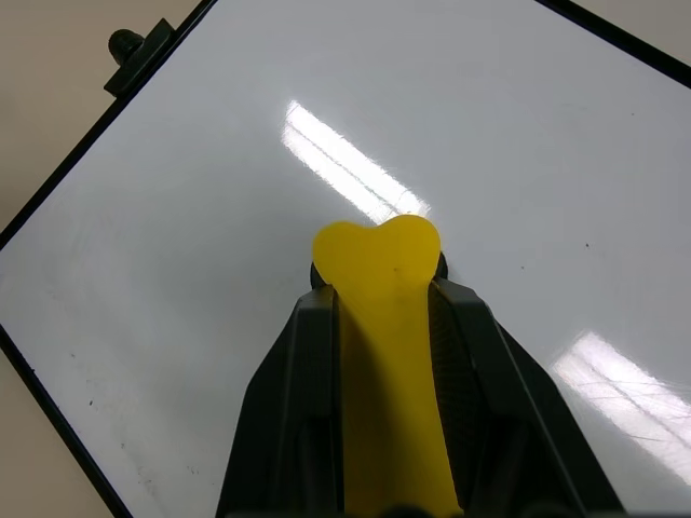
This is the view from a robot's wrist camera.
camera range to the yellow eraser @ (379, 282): 9.9cm.
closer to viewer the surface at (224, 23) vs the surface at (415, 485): The surface at (415, 485).
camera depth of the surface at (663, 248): 11.0cm.
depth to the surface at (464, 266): 12.0cm.
